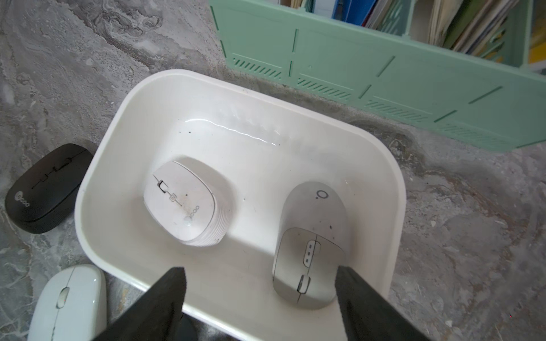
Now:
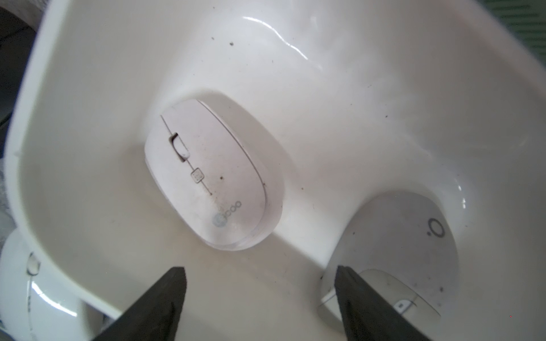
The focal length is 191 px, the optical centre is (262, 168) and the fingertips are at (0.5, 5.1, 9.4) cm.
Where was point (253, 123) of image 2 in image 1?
[207, 168]
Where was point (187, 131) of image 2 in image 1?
[167, 176]
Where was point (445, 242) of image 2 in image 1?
[328, 200]
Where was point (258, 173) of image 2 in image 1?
[207, 188]
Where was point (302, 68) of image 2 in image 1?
[228, 134]
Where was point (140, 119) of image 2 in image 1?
[141, 179]
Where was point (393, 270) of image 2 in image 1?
[300, 224]
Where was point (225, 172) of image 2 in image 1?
[188, 191]
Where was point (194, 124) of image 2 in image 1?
[171, 172]
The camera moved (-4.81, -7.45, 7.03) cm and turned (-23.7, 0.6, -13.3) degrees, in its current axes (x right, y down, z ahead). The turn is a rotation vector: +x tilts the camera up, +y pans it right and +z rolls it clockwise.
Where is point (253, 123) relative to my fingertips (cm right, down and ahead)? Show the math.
In image 1: (207, 168)
Lens distortion: small
Without the rotation = (207, 168) rotated by (23.7, -0.6, 13.3) degrees = (210, 70)
Shift in y = 70 - 123 = -53 px
Pixels from centre = 70 - 168 = -98 px
Depth = (focal length × move down - pixels from centre × move ahead) / shift = (191 × (-7.45) - (-98) × 7.03) / (-53) = (-1422.95 - (-688.94)) / (-53) = -734.01 / (-53) = 13.8 cm
Right of the camera ≈ -0.6 cm
Down from the camera ≈ -3.0 cm
From the fingertips = (right, down, depth) - fingertips = (-0.6, -3.0, 13.8) - (0.5, 5.1, 9.4) = (-1.1, -8.1, 4.4) cm
Would the fingertips close on that exact spot? no
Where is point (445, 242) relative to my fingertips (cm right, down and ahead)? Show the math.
In image 1: (328, 200)
Lens distortion: small
Without the rotation = (328, 200) rotated by (23.7, -0.6, 13.3) degrees = (326, 135)
Shift in x = 326 - 445 = -119 px
Pixels from centre = 326 - 262 = 64 px
Depth = (focal length × move right - pixels from centre × move ahead) / shift = (191 × (-4.81) - 64 × 7.03) / (-119) = (-918.71 - 449.92) / (-119) = -1368.63 / (-119) = 11.5 cm
Right of the camera ≈ 11.1 cm
Down from the camera ≈ 4.2 cm
From the fingertips = (right, down, depth) - fingertips = (11.1, 4.2, 11.5) - (0.5, 5.1, 9.4) = (10.6, -0.9, 2.1) cm
Would the fingertips close on that exact spot? no
